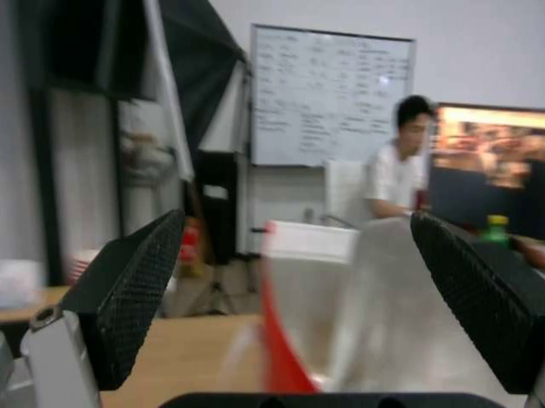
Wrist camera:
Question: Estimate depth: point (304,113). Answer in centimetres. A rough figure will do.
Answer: 240 cm

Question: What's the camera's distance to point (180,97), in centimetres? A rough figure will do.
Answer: 107 cm

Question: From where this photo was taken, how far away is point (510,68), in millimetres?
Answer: 2620 mm

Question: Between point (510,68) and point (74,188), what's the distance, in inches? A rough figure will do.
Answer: 139 in

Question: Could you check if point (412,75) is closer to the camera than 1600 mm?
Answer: no

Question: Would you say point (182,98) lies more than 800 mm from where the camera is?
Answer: yes

